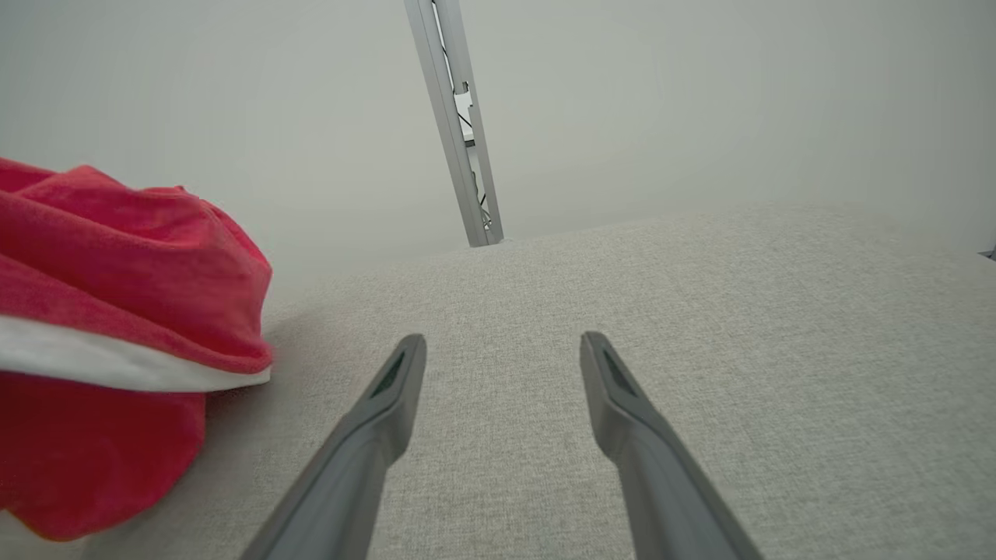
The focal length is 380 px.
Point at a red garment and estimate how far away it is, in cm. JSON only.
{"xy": [136, 273], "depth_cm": 16.3}
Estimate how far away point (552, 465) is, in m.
0.17
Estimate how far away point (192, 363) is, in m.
0.18
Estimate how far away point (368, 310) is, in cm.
32.1
